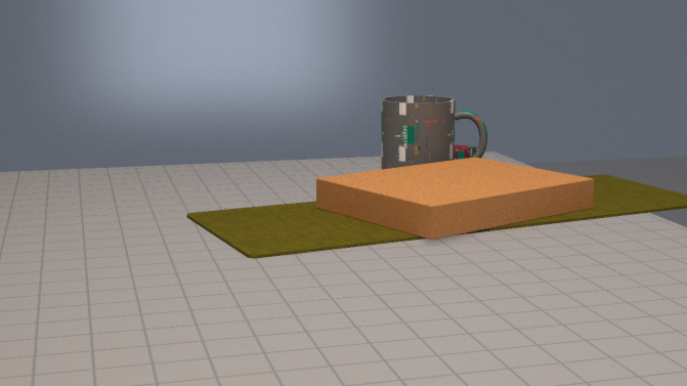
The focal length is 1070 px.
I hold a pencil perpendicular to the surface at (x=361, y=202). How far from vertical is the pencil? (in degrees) 90 degrees
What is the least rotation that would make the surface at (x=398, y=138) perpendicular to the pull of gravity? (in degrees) 90 degrees
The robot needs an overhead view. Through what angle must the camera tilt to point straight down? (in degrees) 79 degrees
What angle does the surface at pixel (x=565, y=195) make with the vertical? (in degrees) 0 degrees
